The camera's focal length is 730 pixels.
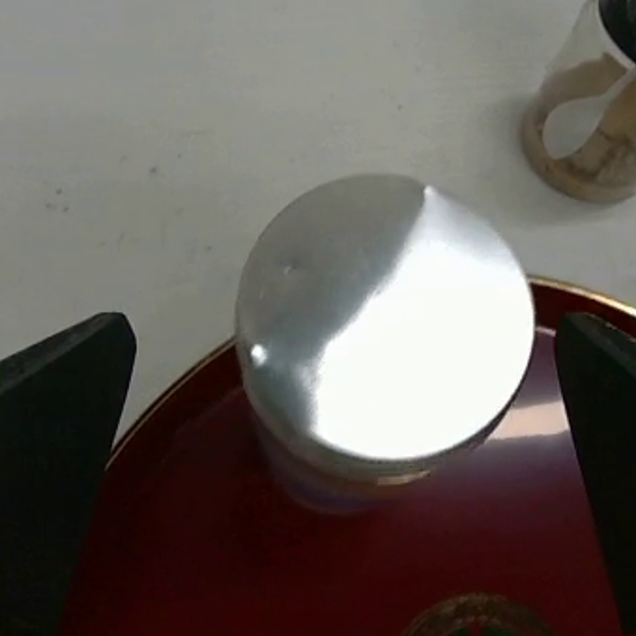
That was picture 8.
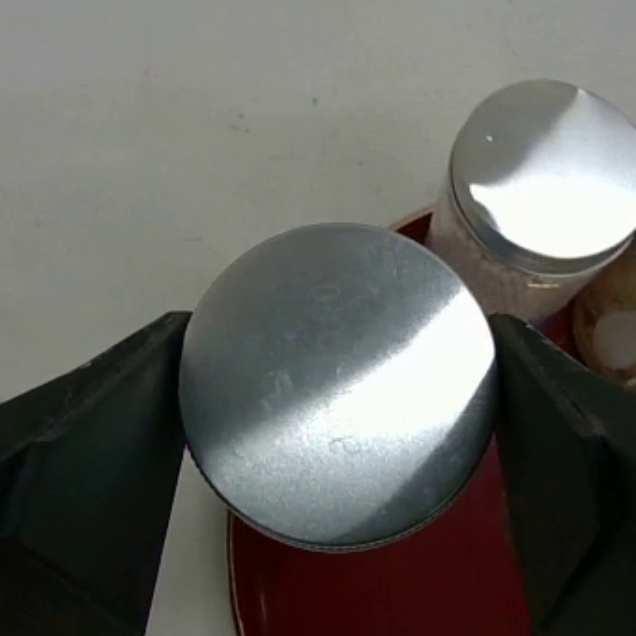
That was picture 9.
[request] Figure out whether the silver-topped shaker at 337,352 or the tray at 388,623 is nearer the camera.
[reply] the silver-topped shaker
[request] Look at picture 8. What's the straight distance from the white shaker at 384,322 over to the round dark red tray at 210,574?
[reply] 6.4 inches
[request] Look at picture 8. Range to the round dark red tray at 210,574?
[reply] 10.0 inches
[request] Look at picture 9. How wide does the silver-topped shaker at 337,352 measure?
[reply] 2.2 inches
